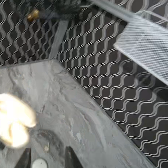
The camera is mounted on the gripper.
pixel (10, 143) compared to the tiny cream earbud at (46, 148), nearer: pixel (10, 143)
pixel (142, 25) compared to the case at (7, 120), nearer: case at (7, 120)
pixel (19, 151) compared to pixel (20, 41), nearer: pixel (19, 151)
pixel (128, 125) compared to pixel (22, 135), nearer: pixel (22, 135)
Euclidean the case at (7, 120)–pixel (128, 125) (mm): 661
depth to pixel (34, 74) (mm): 640
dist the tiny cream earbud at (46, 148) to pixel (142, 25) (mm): 496
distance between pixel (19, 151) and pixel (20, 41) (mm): 519
